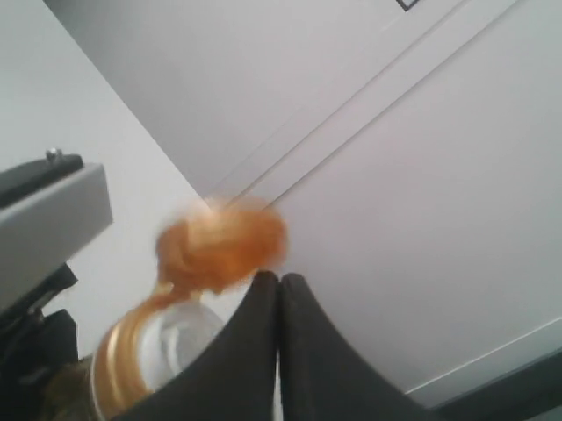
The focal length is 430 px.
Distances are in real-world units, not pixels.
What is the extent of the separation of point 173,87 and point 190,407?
1045 mm

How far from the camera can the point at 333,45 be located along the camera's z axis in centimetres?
89.9

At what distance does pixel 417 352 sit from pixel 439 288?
0.541 ft

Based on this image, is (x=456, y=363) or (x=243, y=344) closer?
(x=243, y=344)

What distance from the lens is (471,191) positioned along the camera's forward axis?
87.4 cm

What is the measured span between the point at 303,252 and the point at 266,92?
0.38 meters

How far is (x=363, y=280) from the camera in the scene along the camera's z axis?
0.99 metres

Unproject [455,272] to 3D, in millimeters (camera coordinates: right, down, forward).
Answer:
(370, 171, 918)

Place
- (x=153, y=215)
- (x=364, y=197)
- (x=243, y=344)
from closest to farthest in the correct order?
(x=243, y=344), (x=153, y=215), (x=364, y=197)

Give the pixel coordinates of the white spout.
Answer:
[172,346]

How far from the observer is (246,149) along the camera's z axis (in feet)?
3.31

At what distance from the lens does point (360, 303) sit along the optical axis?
3.279 feet

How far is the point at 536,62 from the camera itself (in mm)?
791

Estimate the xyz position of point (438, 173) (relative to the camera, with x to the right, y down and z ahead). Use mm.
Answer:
(323, -37, 885)

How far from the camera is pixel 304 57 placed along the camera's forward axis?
0.92 m

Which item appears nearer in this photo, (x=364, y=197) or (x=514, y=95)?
(x=514, y=95)

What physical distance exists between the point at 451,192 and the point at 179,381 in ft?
2.94

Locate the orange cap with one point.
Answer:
(223, 241)

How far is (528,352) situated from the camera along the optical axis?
0.91 metres
